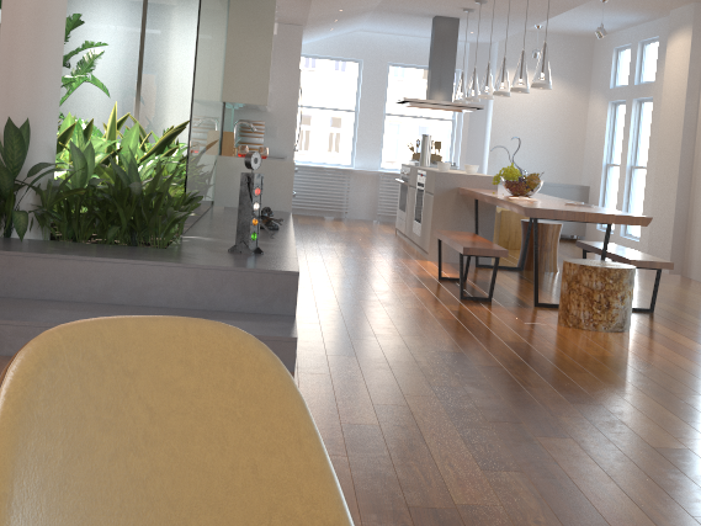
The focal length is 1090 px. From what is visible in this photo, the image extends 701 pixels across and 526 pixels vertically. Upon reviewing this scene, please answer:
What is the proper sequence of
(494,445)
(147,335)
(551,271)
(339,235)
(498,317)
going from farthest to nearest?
(339,235)
(551,271)
(498,317)
(494,445)
(147,335)

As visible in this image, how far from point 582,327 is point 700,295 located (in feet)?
9.32

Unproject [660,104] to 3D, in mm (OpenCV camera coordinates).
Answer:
(3368, -1721, 11553)

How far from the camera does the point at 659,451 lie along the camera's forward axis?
3964mm

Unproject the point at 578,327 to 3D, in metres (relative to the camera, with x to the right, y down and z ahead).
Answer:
(1.41, 0.40, 6.71)

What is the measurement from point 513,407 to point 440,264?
166 inches

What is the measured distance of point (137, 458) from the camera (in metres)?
1.60

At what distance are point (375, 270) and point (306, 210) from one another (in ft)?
19.5

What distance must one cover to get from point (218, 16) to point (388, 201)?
681cm

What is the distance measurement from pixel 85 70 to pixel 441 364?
17.4 ft

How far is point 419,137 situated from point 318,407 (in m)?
10.9

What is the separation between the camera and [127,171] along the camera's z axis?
21.6 feet

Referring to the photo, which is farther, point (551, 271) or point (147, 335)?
point (551, 271)

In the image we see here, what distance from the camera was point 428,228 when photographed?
1023 cm

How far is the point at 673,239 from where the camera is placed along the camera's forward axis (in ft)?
34.9

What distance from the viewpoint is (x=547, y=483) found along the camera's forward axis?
3.49 meters

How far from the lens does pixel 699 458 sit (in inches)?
153

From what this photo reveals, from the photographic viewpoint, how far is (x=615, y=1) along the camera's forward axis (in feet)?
35.7

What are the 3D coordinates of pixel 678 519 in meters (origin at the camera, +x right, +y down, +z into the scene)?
(0.97, 0.76, 3.22)

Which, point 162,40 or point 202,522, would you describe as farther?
point 162,40

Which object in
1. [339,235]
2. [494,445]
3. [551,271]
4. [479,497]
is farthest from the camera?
[339,235]

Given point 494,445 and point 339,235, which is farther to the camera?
point 339,235

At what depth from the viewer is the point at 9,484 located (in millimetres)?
1457
